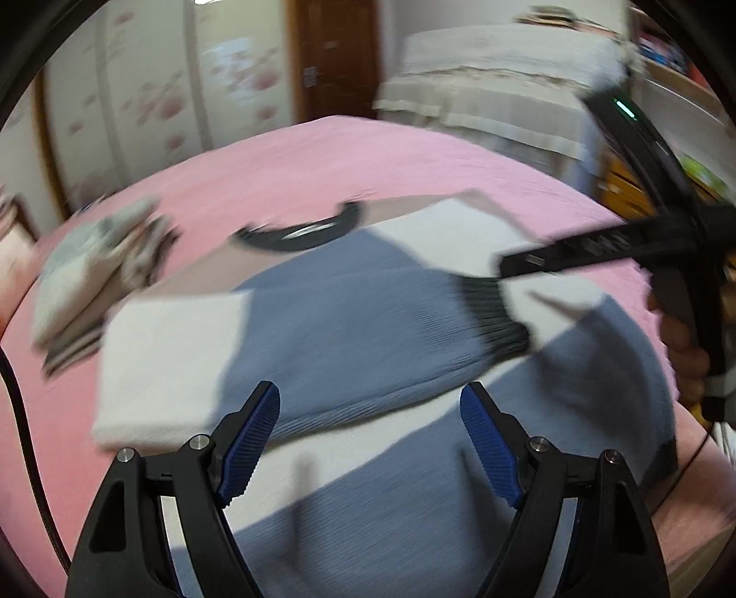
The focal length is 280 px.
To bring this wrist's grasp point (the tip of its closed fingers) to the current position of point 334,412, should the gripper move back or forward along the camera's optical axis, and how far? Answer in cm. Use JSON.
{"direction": "forward", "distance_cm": 2.3}

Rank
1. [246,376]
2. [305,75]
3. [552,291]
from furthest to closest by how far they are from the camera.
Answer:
[305,75], [552,291], [246,376]

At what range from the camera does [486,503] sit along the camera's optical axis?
0.113 m

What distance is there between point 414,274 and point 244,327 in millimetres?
139

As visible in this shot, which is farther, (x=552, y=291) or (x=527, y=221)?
(x=527, y=221)

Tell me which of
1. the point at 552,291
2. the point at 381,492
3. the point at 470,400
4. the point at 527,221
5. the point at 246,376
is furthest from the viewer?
the point at 527,221

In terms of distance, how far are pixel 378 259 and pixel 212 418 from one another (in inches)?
7.59

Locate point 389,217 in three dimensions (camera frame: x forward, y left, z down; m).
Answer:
(0.334, -0.028, -0.116)

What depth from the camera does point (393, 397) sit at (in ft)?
0.519

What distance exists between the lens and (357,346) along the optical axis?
0.589 feet

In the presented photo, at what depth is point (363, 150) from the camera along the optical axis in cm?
61.7

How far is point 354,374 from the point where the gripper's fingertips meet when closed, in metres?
0.037

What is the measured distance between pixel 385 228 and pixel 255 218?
20.6 centimetres

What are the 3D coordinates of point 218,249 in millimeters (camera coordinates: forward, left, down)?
(295, 174, -73)

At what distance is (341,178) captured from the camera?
1.533 ft

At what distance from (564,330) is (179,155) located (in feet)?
7.605

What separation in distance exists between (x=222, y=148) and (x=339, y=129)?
61.8cm

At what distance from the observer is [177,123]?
4.378 ft

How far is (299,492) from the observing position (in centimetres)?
12.8

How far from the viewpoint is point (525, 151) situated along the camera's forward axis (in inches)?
37.02

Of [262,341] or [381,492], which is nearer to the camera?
[381,492]

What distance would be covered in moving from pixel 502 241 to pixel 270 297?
0.245m

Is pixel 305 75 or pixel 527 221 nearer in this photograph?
pixel 527 221

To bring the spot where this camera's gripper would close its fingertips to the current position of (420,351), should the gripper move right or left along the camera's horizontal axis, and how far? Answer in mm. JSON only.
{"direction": "right", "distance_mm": 34}

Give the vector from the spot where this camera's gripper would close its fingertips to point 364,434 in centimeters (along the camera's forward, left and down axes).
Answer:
(2.1, 0.1, 3.5)

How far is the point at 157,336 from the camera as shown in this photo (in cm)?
19.1

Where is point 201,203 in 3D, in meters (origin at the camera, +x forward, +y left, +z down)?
(0.490, 0.345, -0.228)
